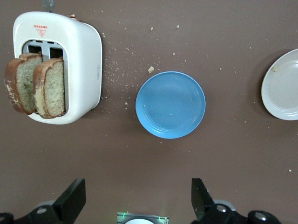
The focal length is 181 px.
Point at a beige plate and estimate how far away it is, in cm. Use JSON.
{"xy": [284, 88], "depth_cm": 49.9}
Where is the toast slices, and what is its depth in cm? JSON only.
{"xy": [35, 88], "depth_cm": 29.3}
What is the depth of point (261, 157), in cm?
57.7
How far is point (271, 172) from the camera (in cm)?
59.4
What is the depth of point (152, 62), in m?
0.496
